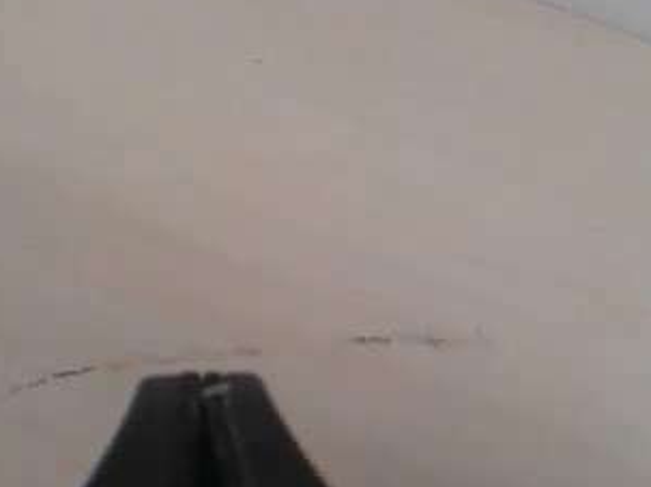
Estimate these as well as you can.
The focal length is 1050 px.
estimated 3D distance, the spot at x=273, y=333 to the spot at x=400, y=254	8.1 centimetres.
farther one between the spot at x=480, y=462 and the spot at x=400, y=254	The spot at x=400, y=254.
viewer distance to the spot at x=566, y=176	52.7 centimetres.
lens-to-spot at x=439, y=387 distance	39.1 centimetres.
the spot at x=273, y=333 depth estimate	38.2 centimetres.
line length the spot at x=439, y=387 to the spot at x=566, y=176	17.7 centimetres.
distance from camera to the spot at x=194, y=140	45.2 centimetres.
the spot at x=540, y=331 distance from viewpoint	43.3 centimetres.
